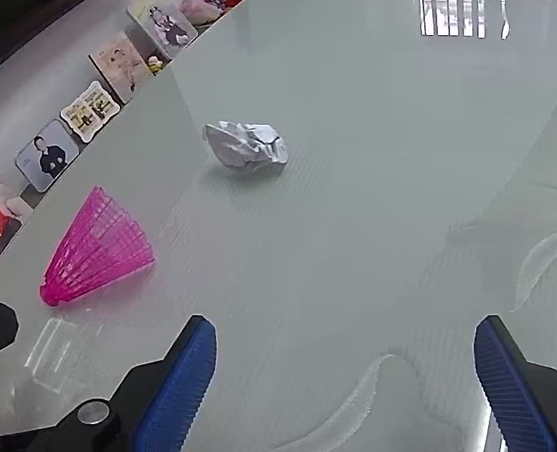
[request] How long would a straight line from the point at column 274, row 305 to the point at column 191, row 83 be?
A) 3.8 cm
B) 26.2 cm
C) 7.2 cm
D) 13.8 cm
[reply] B)
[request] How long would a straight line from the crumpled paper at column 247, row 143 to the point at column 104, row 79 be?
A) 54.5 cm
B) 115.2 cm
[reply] B)
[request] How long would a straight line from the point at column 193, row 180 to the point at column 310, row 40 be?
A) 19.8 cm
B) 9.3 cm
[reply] A)
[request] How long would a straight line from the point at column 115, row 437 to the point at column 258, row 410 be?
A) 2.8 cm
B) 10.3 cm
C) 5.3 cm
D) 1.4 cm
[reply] B)
